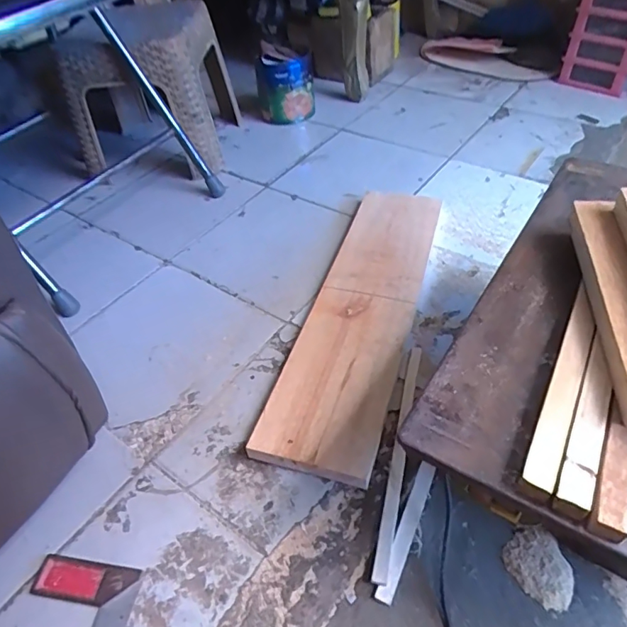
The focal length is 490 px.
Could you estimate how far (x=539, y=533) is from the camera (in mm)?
552

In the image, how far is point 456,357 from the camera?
0.446 m

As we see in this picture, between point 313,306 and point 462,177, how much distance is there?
0.495 meters

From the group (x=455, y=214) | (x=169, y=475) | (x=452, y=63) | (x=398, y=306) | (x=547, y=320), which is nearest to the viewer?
(x=547, y=320)

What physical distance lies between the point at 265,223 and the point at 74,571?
0.718 metres

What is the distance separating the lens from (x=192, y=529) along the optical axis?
58.4cm

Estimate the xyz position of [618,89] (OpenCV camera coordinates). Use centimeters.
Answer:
(77.8, -57.2, 124.0)

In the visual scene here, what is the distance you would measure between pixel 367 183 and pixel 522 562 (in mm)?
796

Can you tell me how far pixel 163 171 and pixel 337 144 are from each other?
17.12 inches

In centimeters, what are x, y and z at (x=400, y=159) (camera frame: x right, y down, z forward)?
(19.9, -35.4, 111.7)

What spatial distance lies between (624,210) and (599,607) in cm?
40.6

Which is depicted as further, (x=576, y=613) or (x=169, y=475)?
(x=169, y=475)

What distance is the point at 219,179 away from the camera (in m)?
1.123

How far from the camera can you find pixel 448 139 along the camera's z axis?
3.789ft

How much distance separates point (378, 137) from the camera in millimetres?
1191

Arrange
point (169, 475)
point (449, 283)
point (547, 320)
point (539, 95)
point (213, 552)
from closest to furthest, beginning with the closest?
1. point (547, 320)
2. point (213, 552)
3. point (169, 475)
4. point (449, 283)
5. point (539, 95)

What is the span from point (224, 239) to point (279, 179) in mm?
222

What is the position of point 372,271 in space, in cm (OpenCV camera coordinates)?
(10.2, -7.2, 83.6)

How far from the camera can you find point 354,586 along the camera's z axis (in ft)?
1.777

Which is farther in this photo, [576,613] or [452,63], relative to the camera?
[452,63]

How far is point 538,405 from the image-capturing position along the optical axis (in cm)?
38.6

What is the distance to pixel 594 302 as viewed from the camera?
0.440m

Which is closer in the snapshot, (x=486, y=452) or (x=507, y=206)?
(x=486, y=452)
